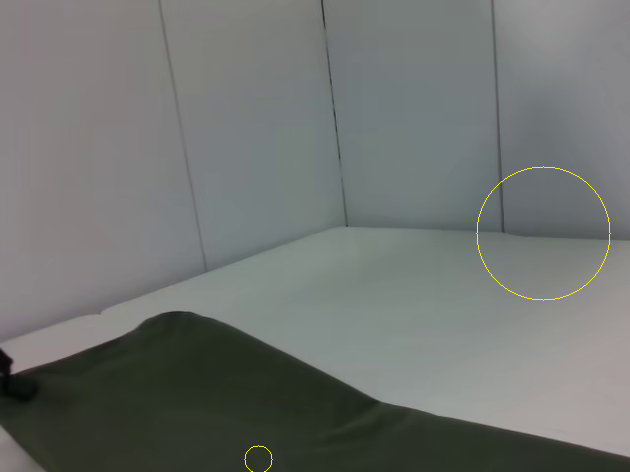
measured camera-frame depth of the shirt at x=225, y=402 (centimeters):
56.1
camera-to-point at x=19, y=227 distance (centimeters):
87.9
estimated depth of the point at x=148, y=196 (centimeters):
102.1
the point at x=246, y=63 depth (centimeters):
114.9
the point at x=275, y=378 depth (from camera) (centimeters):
60.0
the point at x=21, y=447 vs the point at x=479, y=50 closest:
point at x=21, y=447
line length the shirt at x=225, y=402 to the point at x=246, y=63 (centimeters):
76.7
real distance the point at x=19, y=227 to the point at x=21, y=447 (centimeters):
44.5
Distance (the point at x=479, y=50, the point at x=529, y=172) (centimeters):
22.5
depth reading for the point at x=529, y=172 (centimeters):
101.4
